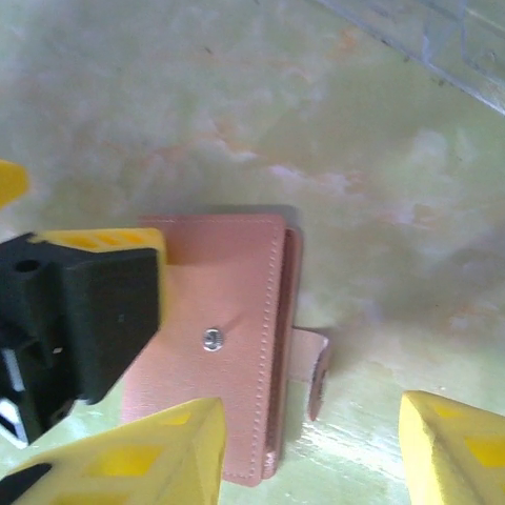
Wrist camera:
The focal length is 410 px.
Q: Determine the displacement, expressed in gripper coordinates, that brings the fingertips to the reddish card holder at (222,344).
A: Left by 3.6 centimetres, down by 3.6 centimetres, forward by 7.2 centimetres
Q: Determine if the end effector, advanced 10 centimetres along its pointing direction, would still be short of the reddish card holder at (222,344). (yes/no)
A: No
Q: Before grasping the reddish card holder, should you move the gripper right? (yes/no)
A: No
